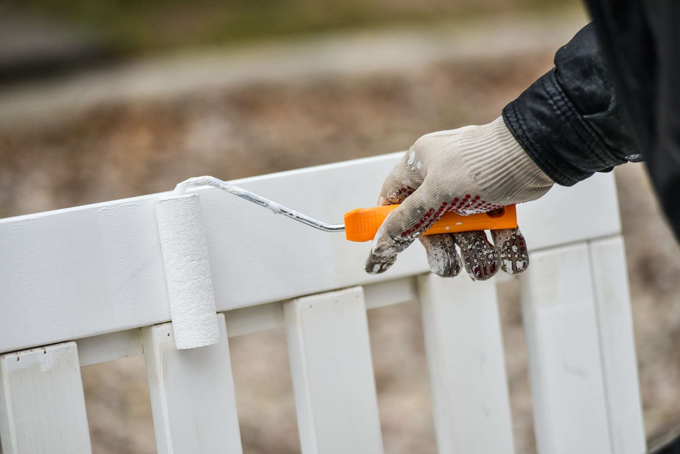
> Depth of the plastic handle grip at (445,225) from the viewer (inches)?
23 in
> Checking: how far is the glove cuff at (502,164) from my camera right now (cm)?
55 cm
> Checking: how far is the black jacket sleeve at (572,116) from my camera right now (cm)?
52 cm
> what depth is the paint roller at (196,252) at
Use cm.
54 cm
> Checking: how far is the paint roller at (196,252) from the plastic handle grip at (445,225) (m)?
0.18 m
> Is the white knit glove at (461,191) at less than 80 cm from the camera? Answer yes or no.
yes
